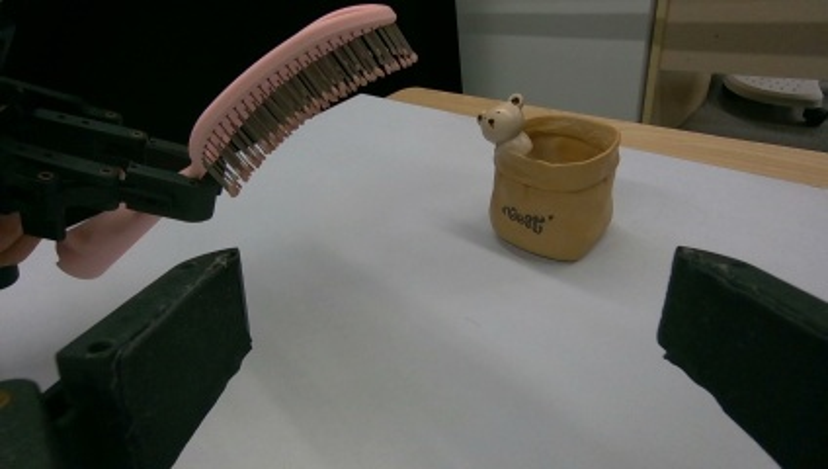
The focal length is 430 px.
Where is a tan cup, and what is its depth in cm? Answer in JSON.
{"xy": [549, 210], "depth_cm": 26.7}
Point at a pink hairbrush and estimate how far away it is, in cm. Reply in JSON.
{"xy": [348, 47], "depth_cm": 18.5}
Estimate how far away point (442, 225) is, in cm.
35.1
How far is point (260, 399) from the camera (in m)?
0.247
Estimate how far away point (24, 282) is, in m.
0.396
